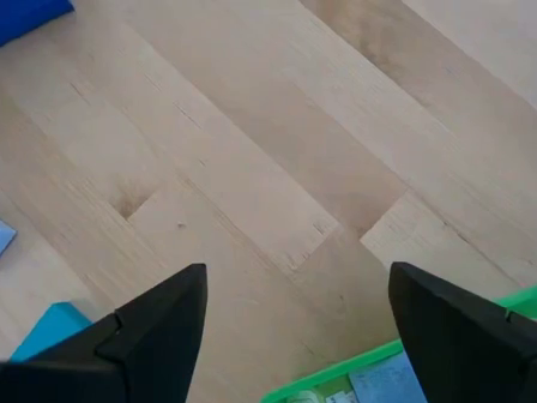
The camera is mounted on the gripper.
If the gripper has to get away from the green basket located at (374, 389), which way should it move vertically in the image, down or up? up
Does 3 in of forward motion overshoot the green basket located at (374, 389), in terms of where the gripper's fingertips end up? yes
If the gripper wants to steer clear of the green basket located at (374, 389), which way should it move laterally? left
